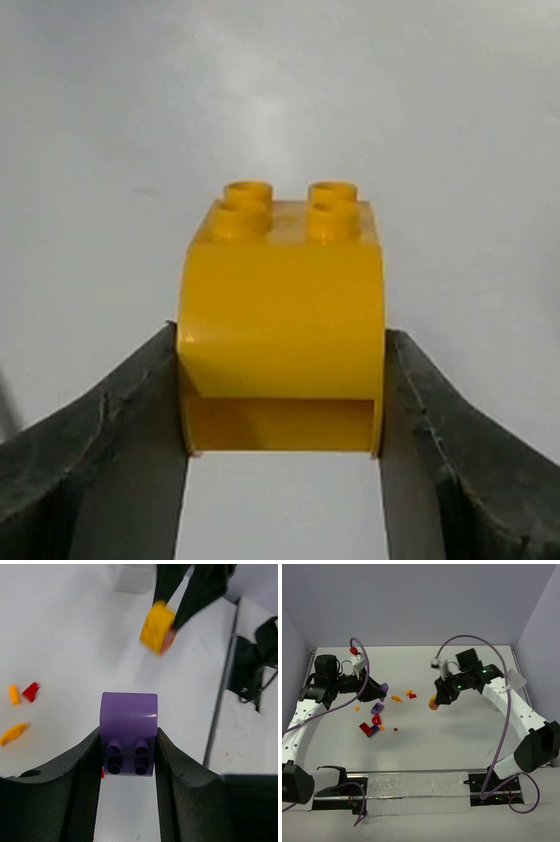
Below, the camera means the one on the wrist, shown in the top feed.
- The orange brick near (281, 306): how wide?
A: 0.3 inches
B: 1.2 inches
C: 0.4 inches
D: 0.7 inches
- B
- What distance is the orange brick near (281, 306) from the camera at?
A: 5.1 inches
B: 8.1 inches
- A
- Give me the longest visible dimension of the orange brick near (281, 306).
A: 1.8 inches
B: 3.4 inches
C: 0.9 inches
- A
